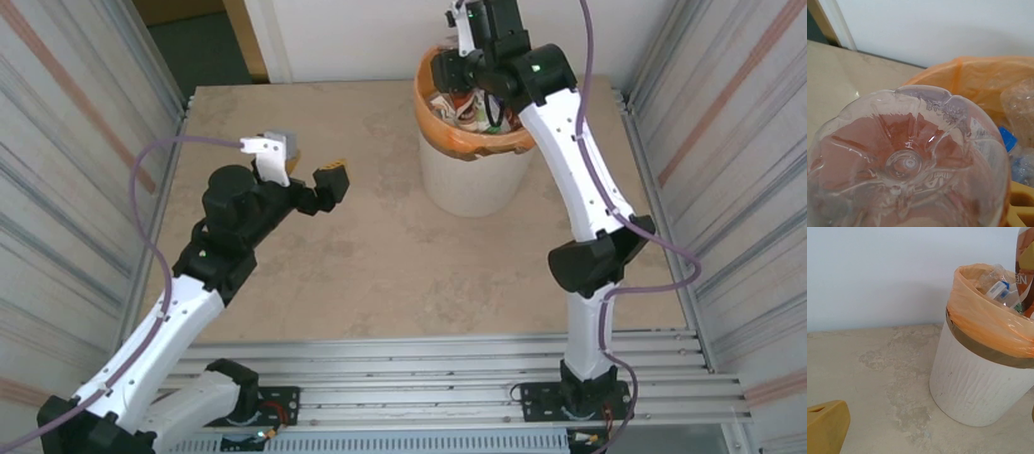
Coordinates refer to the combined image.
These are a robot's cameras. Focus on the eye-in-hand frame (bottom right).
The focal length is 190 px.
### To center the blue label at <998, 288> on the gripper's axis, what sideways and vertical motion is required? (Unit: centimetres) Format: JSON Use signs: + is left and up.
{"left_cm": -11.0, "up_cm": 0.7}

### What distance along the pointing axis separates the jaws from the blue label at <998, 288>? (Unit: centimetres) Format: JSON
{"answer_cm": 27.6}

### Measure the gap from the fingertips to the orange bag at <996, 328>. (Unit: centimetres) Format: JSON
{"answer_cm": 21.1}

